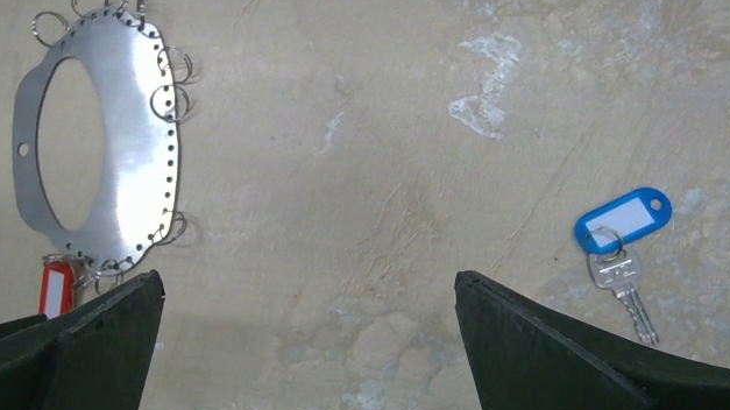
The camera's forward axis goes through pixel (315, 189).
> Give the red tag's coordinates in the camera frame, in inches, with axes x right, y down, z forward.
-6.2, 2.0, 12.1
